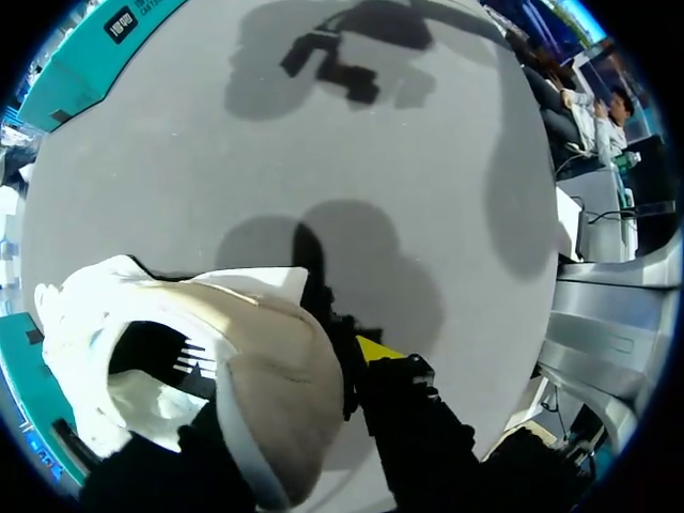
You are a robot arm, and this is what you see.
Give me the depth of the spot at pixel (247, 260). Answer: 5.6 in.
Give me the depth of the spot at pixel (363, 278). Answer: 5.8 in.
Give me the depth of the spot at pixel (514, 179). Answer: 6.3 in.
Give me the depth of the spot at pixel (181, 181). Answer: 5.4 in.
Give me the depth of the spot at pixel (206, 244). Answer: 5.5 in.
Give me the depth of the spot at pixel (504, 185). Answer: 6.3 in.
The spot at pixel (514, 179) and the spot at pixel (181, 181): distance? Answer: 11.7 in.
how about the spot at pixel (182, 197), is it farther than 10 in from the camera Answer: No.
